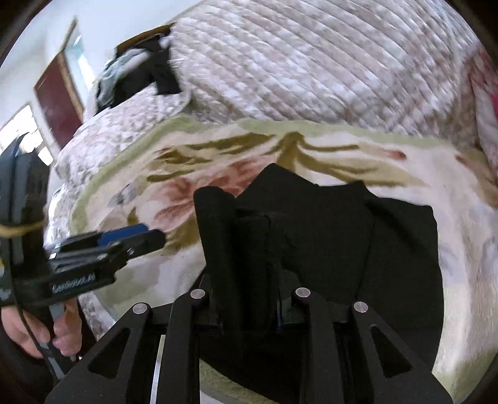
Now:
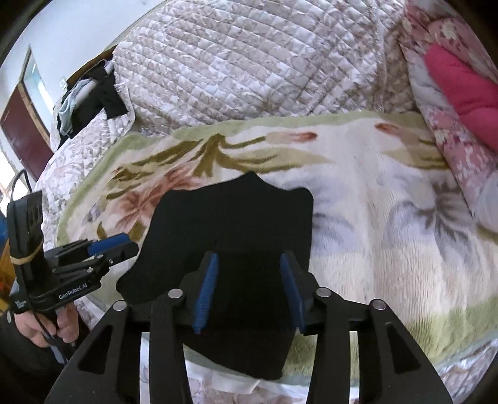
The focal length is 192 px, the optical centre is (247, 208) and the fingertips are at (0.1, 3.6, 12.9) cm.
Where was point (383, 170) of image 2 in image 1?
[473, 203]
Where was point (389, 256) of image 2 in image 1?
[484, 289]
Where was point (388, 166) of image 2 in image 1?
[476, 200]
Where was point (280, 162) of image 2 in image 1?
[383, 177]
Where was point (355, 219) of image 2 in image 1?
[457, 250]
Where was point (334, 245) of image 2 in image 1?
[447, 276]
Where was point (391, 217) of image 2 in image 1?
[484, 251]
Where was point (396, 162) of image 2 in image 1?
[478, 198]
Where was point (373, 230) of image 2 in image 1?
[470, 263]
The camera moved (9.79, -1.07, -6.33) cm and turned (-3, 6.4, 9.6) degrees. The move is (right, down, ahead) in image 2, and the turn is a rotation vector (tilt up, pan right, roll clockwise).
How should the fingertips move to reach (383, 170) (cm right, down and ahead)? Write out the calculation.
In image 1: (473, 203)
Lens distortion: too large to triangulate
Depth by eye ≈ 20.6 cm
Right of the camera ≈ 18.2 cm
Down from the camera ≈ -5.2 cm
From the fingertips = (right, down, depth) - fingertips = (18.2, -5.2, 20.6) - (0.1, 3.6, 12.9) = (18.1, -8.8, 7.7) cm
If I closed now, would that point be between the fingertips? no
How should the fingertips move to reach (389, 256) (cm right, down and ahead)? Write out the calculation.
In image 1: (484, 289)
Lens distortion: too large to triangulate
Depth by eye ≈ 14.7 cm
Right of the camera ≈ 14.1 cm
Down from the camera ≈ 4.8 cm
From the fingertips = (right, down, depth) - fingertips = (14.1, 4.8, 14.7) - (0.1, 3.6, 12.9) = (14.0, 1.2, 1.8) cm
If I closed now, would that point be between the fingertips? no
